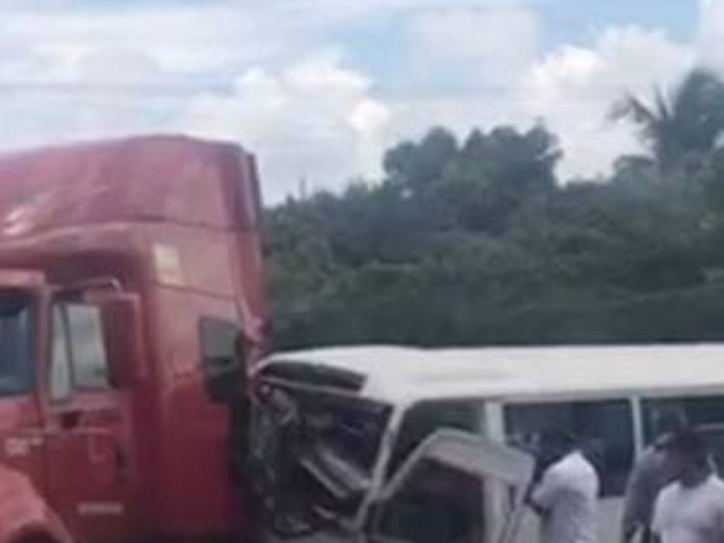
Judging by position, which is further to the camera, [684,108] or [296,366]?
[684,108]

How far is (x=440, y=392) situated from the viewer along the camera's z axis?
2079 centimetres

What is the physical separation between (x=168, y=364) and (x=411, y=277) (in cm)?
1686

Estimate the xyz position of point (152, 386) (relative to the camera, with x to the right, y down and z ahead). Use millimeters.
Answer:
(-1321, 726, 19483)

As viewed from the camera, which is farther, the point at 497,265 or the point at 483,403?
the point at 497,265

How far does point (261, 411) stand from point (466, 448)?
1.42m

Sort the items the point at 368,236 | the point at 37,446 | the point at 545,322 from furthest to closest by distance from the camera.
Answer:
the point at 368,236, the point at 545,322, the point at 37,446

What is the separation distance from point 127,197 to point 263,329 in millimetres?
1620

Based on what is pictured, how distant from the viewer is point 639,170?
45.6 m

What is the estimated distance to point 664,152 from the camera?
50.9 metres

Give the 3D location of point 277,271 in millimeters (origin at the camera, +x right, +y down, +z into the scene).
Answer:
(-1137, 0, 41342)

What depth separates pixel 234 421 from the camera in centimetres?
2038

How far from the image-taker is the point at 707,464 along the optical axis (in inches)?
579

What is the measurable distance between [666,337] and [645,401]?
13147mm

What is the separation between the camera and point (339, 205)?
48.5m

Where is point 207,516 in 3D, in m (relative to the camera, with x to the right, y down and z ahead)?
(-1.01, 1.60, 20.09)

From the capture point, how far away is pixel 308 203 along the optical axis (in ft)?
165

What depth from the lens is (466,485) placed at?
2010cm

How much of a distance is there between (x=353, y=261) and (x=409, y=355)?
22.7 metres

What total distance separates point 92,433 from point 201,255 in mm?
2086

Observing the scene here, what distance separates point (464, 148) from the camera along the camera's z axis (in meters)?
51.6

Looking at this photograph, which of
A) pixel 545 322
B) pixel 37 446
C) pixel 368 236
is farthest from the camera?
pixel 368 236

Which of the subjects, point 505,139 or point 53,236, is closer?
point 53,236
